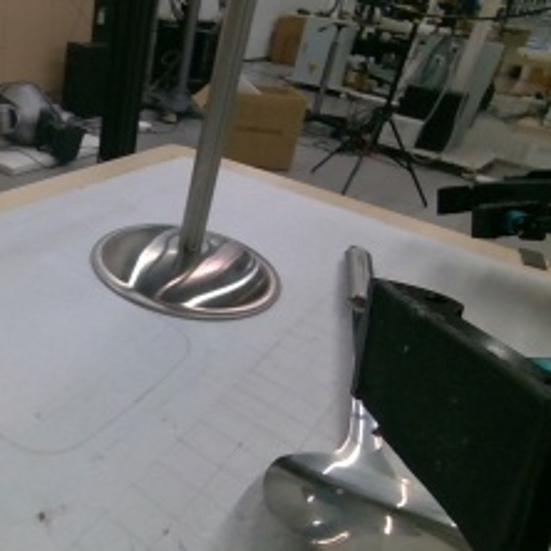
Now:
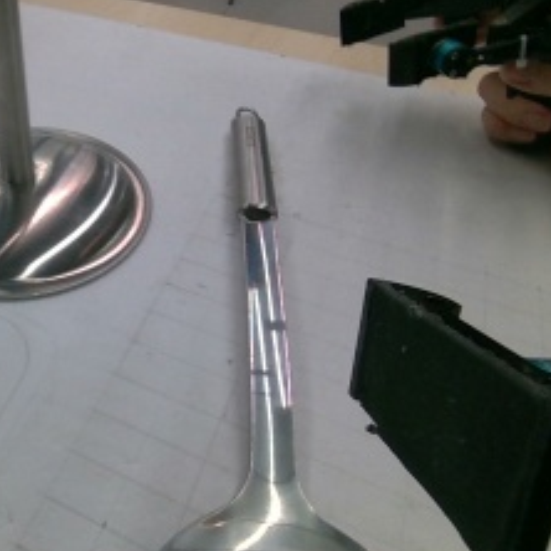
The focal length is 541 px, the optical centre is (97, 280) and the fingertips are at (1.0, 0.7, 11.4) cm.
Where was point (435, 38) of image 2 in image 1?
[507, 209]
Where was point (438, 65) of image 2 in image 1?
[509, 226]
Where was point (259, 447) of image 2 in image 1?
[355, 424]
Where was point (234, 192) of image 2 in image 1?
[344, 291]
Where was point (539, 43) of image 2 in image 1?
out of view
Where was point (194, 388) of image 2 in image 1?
[308, 391]
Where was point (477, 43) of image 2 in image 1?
[539, 216]
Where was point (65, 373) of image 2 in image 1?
[215, 362]
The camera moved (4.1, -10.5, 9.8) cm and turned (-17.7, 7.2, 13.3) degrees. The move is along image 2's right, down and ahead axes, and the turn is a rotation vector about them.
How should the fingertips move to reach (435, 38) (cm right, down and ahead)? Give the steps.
In image 1: (507, 209)
Lens distortion: small
Without the rotation = (507, 209) rotated by (17.7, -7.2, -13.3) degrees = (402, -51)
Disparity in y = -51 - 38 = -89 px
Pixels from centre = -51 - 280 = -331 px
Depth = (focal length · move down - pixels from centre · move ahead) / disparity = (541 · (-10.5) - (-331) · 9.8) / (-89) = (-5680.5 - (-3243.8)) / (-89) = -2436.7 / (-89) = 27.4 cm
Right of the camera ≈ 17.4 cm
Down from the camera ≈ -12.4 cm
From the fingertips = (right, down, depth) - fingertips = (17.4, -12.4, 27.4) - (1.0, 0.7, 11.4) = (16.4, -13.1, 16.0) cm
If I closed now, would that point be between the fingertips? no
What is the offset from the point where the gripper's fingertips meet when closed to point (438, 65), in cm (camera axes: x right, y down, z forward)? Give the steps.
In image 1: (509, 226)
Lens distortion: small
Without the rotation = (509, 226) rotated by (17.7, -7.2, -13.3) degrees = (405, -32)
Disparity in y = -32 - 65 = -97 px
Pixels from centre = -32 - 280 = -312 px
Depth = (focal length · move down - pixels from centre · move ahead) / disparity = (541 · (-10.5) - (-312) · 9.8) / (-97) = (-5680.5 - (-3057.6)) / (-97) = -2622.9 / (-97) = 27.0 cm
Right of the camera ≈ 17.2 cm
Down from the camera ≈ -10.9 cm
From the fingertips = (right, down, depth) - fingertips = (17.2, -10.9, 27.0) - (1.0, 0.7, 11.4) = (16.2, -11.6, 15.6) cm
If I closed now, would that point be between the fingertips? no
